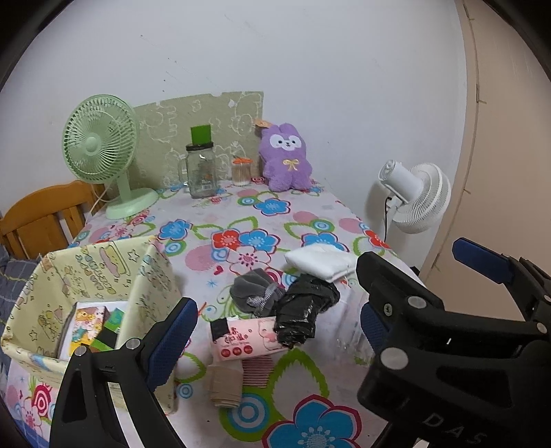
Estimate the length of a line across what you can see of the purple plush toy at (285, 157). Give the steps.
Actual size ≈ 11.9 cm
Edge pixels: (263, 162), (305, 154)
Apparent size = √((305 − 263)² + (162 − 154)²) = 43 px
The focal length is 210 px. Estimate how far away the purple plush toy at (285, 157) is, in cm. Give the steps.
Depth = focal length × actual size ÷ apparent size = 210 × 11.9 ÷ 43 = 58.1 cm
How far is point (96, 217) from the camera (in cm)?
44.9
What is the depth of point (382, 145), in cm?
70.9
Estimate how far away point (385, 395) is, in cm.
3.9
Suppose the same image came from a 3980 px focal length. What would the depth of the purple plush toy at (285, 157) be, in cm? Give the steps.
Depth = focal length × actual size ÷ apparent size = 3980 × 11.9 ÷ 43 = 1101.4 cm
